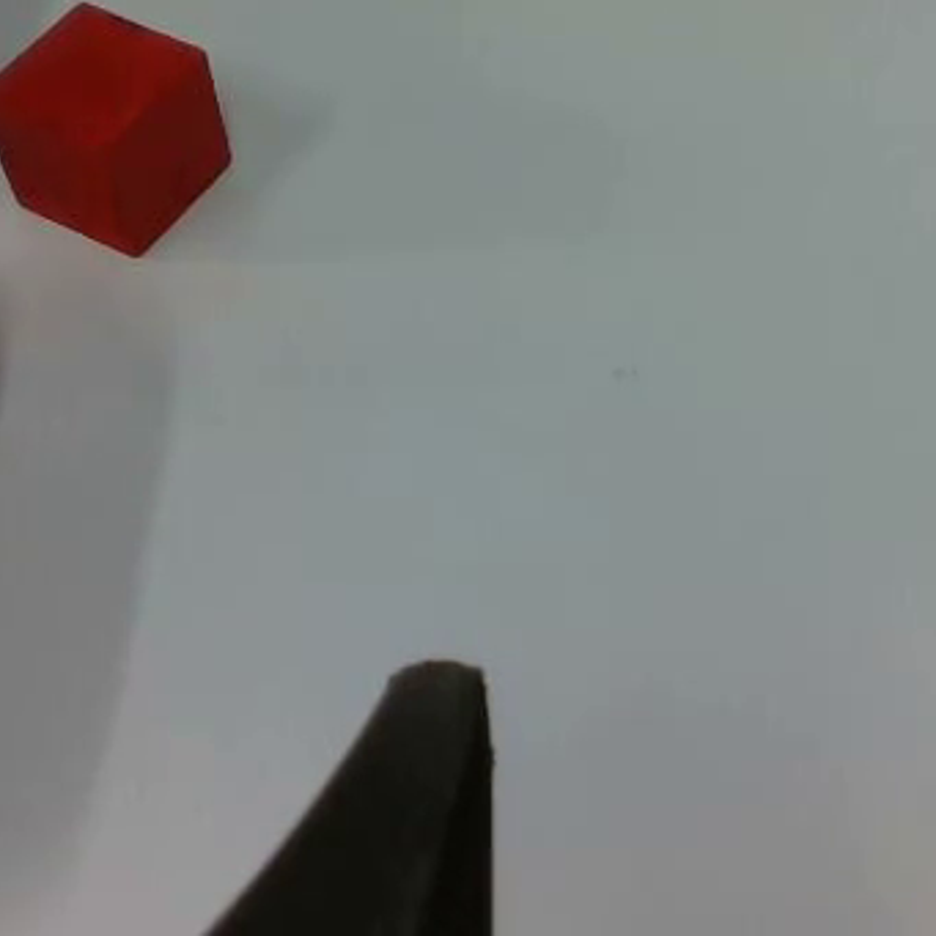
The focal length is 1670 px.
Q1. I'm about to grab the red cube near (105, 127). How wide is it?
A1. around 7.5 centimeters

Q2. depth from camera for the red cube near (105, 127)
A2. around 49.5 centimeters

